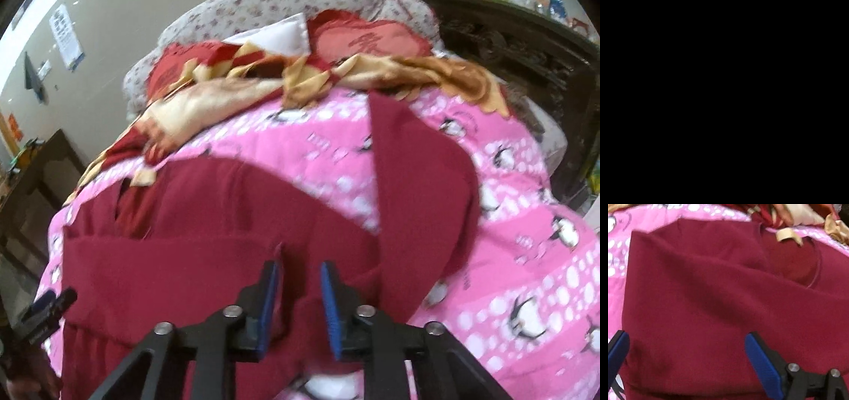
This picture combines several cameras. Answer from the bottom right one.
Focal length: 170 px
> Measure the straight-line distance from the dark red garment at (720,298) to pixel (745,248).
7.7 centimeters.
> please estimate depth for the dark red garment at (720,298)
15.2 centimeters.
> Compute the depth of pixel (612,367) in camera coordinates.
6.9 centimeters.
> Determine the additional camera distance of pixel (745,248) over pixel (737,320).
4.4 centimeters.
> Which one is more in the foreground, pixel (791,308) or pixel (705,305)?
Pixel (705,305).
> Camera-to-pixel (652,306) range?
12.8 centimeters.
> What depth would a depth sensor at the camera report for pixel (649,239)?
14.3 centimeters.
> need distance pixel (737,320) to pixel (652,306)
7.6 centimeters.
